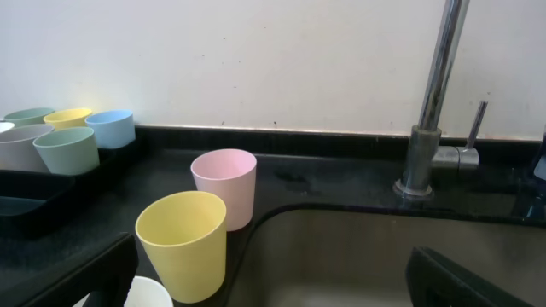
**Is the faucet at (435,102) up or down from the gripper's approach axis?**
down

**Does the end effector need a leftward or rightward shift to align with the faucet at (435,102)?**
right

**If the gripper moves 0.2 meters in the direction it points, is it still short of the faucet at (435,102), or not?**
yes

